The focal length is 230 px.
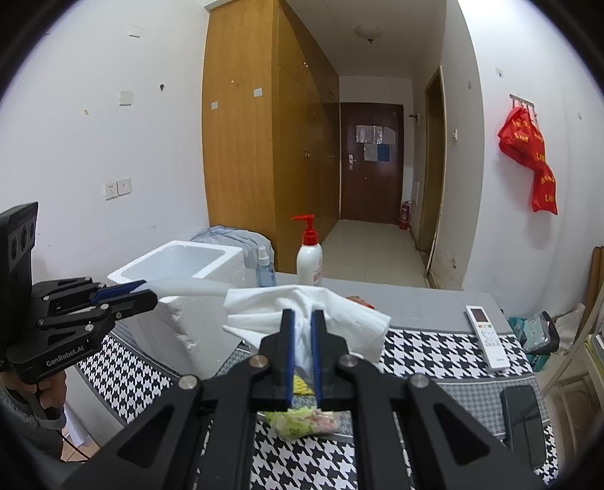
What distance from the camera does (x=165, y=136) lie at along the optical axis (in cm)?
114.0

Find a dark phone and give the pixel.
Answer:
(523, 421)

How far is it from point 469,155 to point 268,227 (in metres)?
1.453

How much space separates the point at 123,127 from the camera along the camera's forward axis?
0.833 meters

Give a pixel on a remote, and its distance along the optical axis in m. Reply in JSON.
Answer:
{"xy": [487, 333], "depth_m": 0.324}

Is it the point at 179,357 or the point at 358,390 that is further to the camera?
the point at 179,357

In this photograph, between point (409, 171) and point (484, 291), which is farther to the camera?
point (409, 171)

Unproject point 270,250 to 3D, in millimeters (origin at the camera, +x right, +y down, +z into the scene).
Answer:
(-216, -39, 1568)

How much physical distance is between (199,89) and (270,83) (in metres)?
0.592

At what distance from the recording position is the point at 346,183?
368.6cm

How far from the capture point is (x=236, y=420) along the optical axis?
0.051m

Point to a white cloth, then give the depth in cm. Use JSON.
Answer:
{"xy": [302, 307], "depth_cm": 13.1}

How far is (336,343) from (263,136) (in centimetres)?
150.1

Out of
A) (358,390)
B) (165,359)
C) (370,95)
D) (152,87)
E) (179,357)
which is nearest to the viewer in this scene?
(358,390)

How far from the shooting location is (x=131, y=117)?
853 mm

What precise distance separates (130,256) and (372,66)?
12.226 feet

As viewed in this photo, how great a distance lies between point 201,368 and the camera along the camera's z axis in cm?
28.4

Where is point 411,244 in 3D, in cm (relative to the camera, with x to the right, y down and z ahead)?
(146.2, -16.3, 285.5)

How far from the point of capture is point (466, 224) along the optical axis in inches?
46.96

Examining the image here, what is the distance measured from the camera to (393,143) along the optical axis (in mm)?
3166
